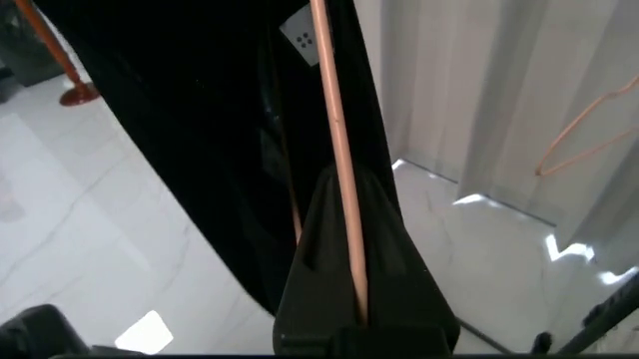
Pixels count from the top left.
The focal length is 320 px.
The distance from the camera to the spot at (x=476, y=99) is 1.13 metres.
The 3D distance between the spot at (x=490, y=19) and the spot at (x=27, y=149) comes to 2.73 metres.
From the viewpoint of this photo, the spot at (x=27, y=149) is 2.12 metres away.
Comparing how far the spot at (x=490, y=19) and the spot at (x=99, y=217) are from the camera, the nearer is the spot at (x=490, y=19).
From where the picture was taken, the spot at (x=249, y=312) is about 1.18 metres away.
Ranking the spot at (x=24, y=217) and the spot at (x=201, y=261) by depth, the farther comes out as the spot at (x=24, y=217).
